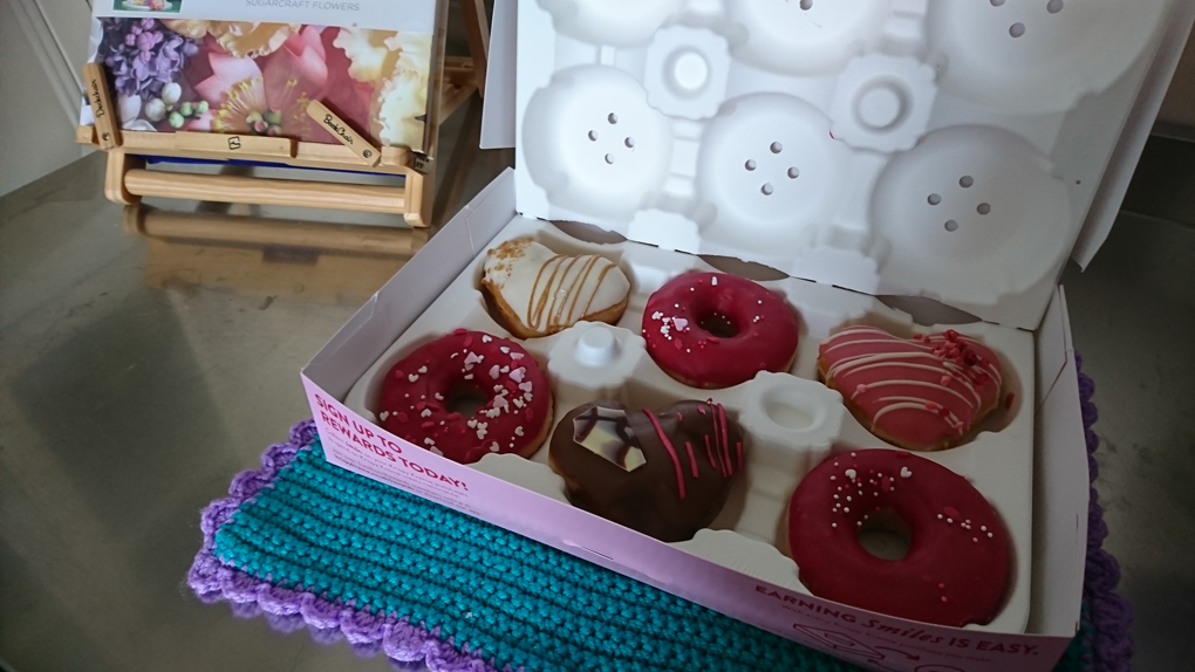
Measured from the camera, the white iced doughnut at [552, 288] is 51.2 cm away.
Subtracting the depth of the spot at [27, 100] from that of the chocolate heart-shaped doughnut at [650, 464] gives -30.7 cm.
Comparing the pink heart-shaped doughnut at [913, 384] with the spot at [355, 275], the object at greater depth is the spot at [355, 275].
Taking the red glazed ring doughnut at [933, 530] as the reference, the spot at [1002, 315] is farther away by 8.5 cm.
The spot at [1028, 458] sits 43.7 cm from the camera.
